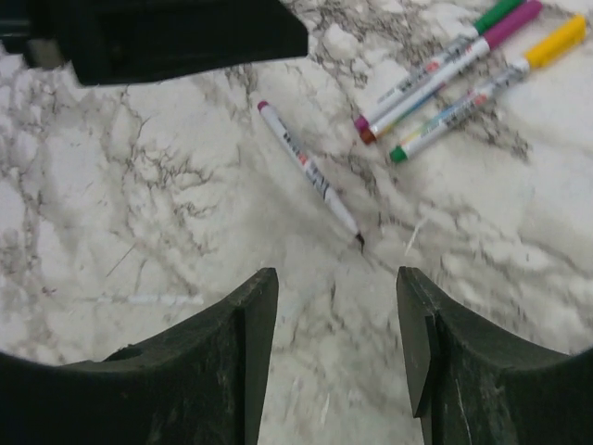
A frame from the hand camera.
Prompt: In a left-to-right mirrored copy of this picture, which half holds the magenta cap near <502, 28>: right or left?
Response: left

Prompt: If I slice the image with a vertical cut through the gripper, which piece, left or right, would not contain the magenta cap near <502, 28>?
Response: left

